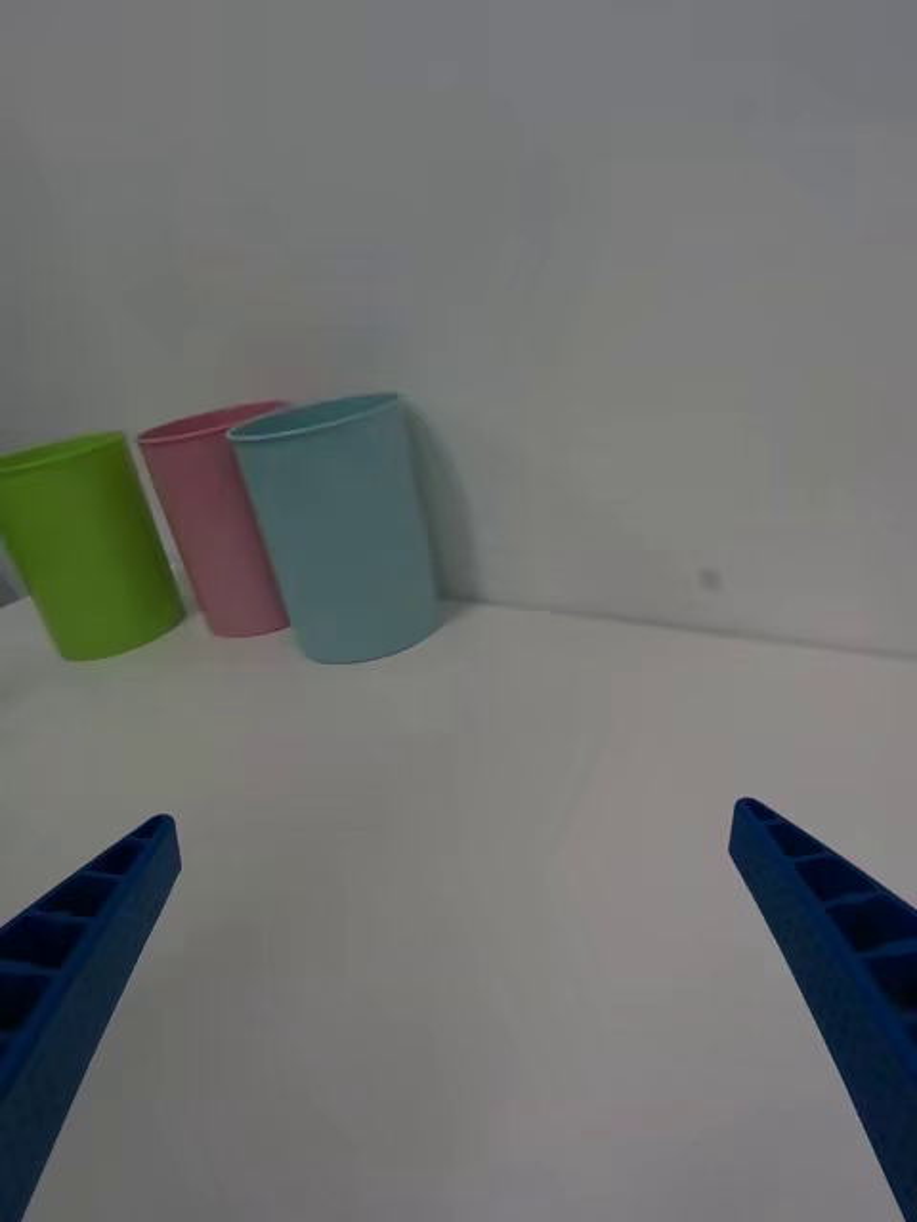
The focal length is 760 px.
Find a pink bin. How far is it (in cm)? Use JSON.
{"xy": [216, 516], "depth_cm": 69.6}
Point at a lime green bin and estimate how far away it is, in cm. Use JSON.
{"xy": [88, 547], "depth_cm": 76.1}
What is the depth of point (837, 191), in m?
0.415
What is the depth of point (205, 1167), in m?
0.308
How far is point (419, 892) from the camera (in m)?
0.414
